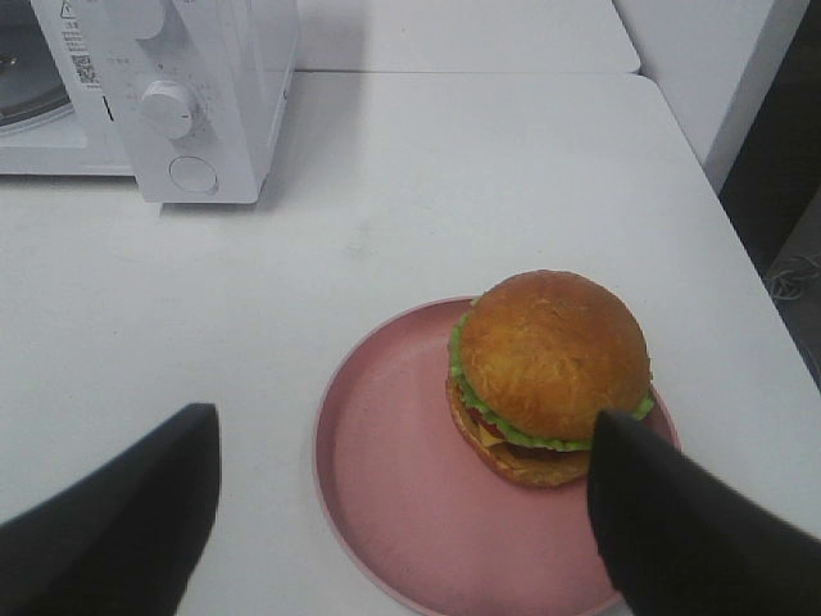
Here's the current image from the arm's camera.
- measured fingertip distance to the burger: 21.2 cm.
- measured fingertip distance to the round pink plate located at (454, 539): 24.9 cm.
- left/right shift for the microwave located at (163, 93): 15.9 cm to the left.
- remaining stroke from fingertips to the microwave: 35.4 cm.
